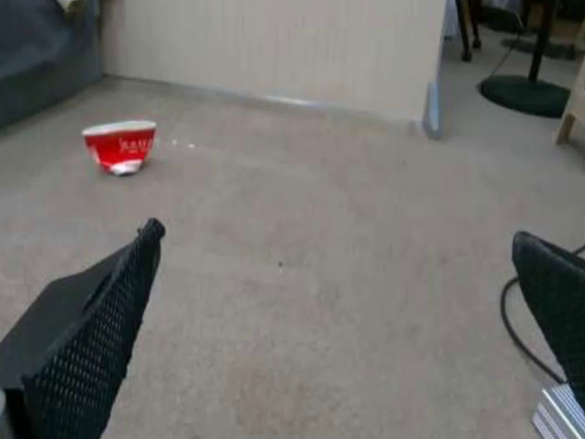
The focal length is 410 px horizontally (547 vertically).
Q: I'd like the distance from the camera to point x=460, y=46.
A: The camera is separated from point x=460, y=46 by 2.60m.
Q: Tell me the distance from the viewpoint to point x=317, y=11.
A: The range from the camera to point x=317, y=11 is 1.35m.
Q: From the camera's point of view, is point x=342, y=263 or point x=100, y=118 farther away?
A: Out of point x=100, y=118 and point x=342, y=263, the one further from the camera is point x=100, y=118.
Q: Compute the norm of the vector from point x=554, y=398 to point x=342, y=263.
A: The vector from point x=554, y=398 to point x=342, y=263 has a length of 0.37m.
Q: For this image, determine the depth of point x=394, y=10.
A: Point x=394, y=10 is at a depth of 1.30m.
